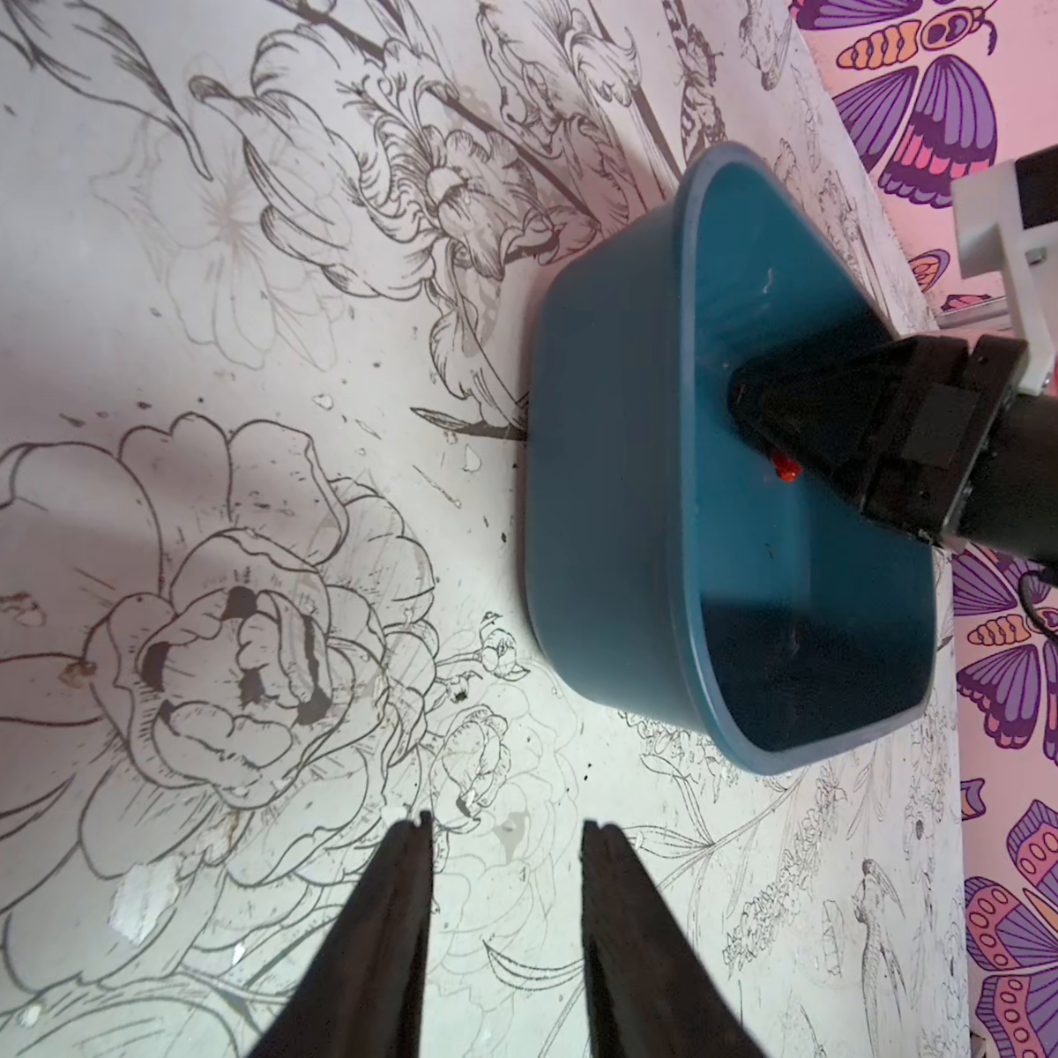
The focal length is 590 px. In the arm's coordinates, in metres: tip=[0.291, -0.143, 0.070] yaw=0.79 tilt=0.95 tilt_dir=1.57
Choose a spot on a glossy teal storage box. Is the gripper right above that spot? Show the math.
Glossy teal storage box: pixel (729, 611)
Spot straight below the gripper: (321, 780)
Error right in the picture ≈ 0.187 m
Error up in the picture ≈ 0.036 m
Picture right, in the arm's axes = (cos(yaw), sin(yaw)) = (cos(0.79), sin(0.79)) = (0.704, 0.710)
Picture up, in the arm's axes = (-sin(yaw), cos(yaw)) = (-0.710, 0.704)
Move = error right · picture right + error up · picture up = 0.187 · (0.704, 0.710) + 0.036 · (-0.710, 0.704) = (0.106, 0.158) m
New position = tip + move = (0.291, -0.143) + (0.106, 0.158) = (0.397, 0.015) m
Length of the move = √(0.106² + 0.158²) = 0.190 m
Lined up (within 0.02 m)? 0.190 ≥ 0.02, so no
